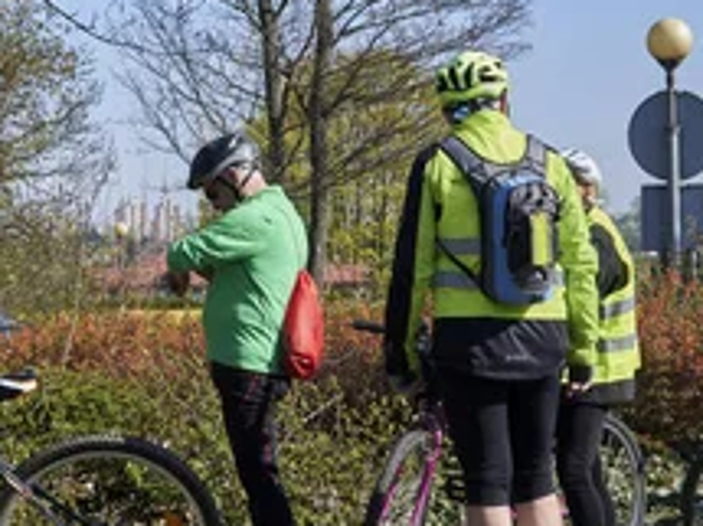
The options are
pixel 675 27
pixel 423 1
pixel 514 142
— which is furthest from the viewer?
pixel 423 1

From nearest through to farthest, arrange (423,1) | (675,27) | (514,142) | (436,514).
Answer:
(514,142) < (436,514) < (675,27) < (423,1)

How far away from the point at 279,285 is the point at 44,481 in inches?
41.0

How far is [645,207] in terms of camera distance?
14.2m

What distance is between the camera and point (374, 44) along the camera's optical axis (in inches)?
984

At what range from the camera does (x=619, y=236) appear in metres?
6.79

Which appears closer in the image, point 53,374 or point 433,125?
point 53,374

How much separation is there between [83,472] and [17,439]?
1006 mm

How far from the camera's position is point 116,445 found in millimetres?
5962

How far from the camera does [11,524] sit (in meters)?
5.95

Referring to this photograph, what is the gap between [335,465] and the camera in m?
7.27

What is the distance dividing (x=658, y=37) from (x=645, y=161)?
58.8 inches

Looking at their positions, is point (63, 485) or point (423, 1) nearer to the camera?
point (63, 485)

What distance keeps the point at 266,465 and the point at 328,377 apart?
87.7 inches

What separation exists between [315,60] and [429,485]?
18.8 metres

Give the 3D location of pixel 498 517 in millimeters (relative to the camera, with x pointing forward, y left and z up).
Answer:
(5589, -459, -794)

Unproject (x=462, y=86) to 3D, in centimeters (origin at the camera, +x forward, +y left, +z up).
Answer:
(574, -36, 57)

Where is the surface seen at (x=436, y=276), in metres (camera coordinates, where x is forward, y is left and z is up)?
(5.60, -0.27, -0.04)

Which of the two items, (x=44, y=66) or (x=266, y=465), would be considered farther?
(x=44, y=66)

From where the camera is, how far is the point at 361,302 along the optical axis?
12676 millimetres

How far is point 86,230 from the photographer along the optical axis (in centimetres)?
1562

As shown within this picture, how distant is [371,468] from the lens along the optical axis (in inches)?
290

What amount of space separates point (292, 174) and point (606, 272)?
19.1 metres
